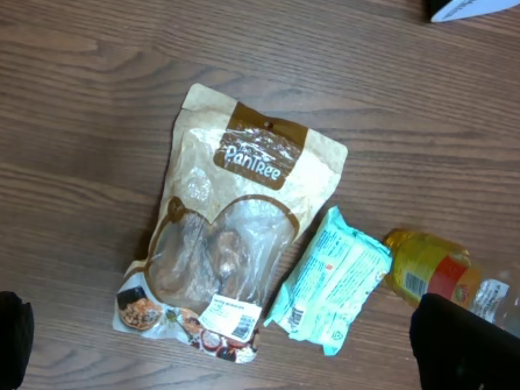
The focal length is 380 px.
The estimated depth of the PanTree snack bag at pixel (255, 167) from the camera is 33.2 centimeters.
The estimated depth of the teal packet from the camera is 33.7 centimeters.
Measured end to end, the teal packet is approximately 11.5 centimeters.
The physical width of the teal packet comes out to 7.0 centimeters.
